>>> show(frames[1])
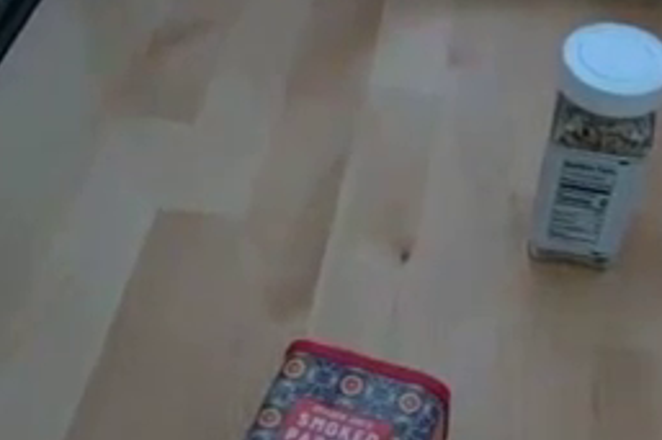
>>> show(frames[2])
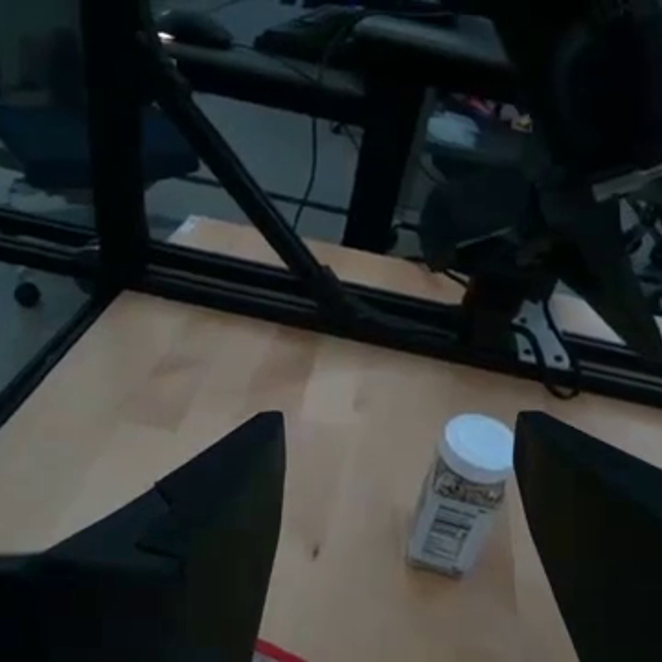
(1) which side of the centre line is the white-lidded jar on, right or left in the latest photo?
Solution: right
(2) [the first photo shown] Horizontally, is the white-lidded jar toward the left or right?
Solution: right
